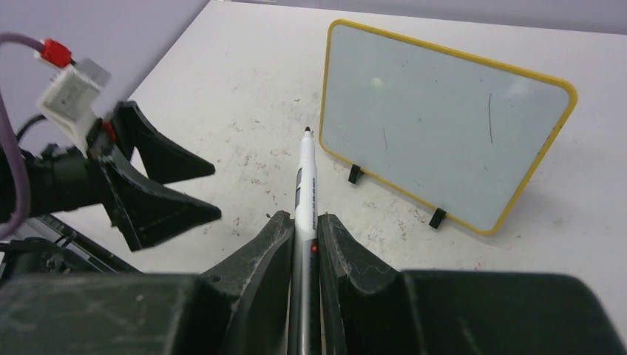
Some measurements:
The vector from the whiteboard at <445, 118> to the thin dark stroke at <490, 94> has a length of 2.2 inches.
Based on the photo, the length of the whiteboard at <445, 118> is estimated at 11.6 inches.
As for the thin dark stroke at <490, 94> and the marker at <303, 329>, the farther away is the thin dark stroke.
